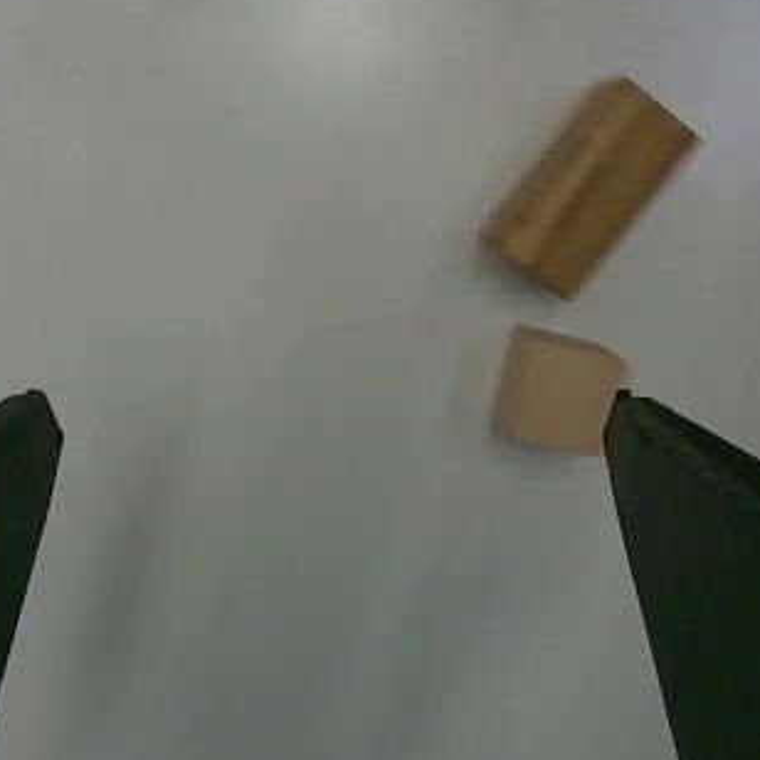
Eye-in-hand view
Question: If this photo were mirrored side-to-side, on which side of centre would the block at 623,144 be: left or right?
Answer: Left.

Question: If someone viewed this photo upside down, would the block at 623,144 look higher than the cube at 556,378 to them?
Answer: No.

